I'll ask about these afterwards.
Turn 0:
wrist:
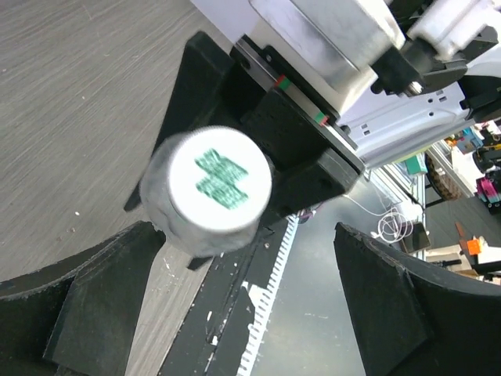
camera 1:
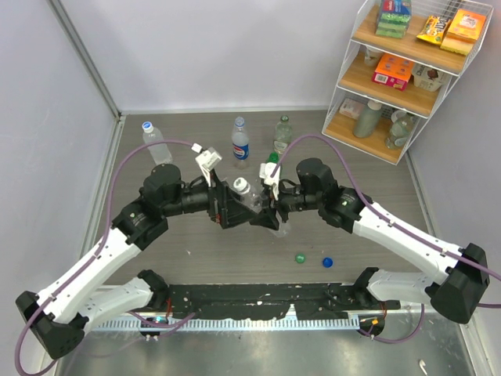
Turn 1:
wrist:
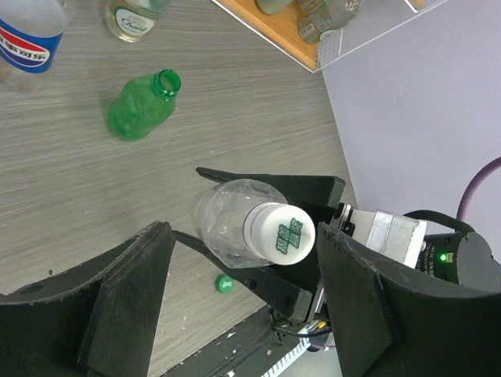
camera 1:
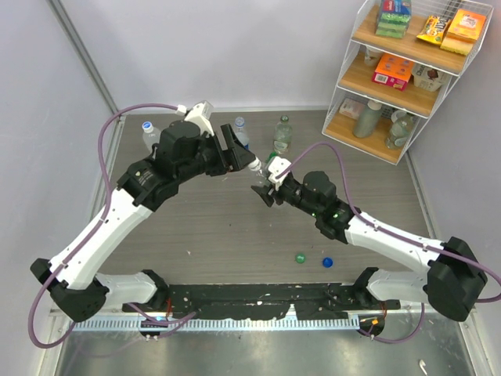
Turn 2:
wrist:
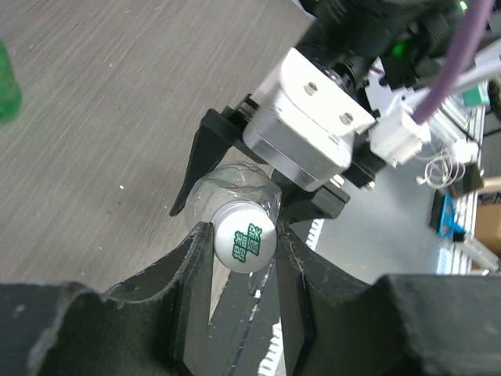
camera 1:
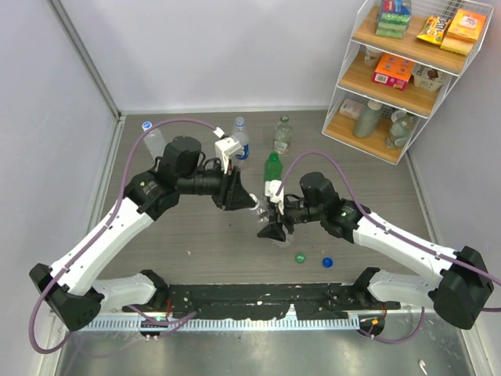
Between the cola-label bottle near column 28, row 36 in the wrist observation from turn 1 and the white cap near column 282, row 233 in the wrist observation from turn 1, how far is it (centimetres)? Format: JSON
{"value_cm": 29.0}
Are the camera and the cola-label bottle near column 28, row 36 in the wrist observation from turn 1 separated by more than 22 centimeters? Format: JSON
{"value": true}
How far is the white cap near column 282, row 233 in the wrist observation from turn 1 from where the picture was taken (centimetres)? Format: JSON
{"value_cm": 15.7}
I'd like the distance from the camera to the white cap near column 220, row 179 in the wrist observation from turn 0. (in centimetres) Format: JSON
{"value_cm": 8.5}
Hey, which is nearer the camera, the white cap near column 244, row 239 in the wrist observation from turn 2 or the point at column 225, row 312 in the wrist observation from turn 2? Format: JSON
{"value": "white cap near column 244, row 239 in the wrist observation from turn 2"}
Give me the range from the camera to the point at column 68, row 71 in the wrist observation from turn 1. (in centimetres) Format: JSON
{"value_cm": 42.1}
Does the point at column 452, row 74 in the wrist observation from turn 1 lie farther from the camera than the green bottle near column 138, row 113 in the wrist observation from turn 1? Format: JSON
{"value": true}
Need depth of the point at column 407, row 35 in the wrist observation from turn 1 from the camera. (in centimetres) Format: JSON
{"value_cm": 64.7}
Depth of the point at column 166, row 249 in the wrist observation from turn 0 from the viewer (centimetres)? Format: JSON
{"value_cm": 43.1}
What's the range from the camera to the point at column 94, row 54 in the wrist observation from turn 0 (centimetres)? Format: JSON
{"value_cm": 47.3}
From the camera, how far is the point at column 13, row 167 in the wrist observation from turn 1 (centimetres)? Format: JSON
{"value_cm": 37.0}
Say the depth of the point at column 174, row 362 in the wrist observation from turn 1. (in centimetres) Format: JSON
{"value_cm": 45.7}
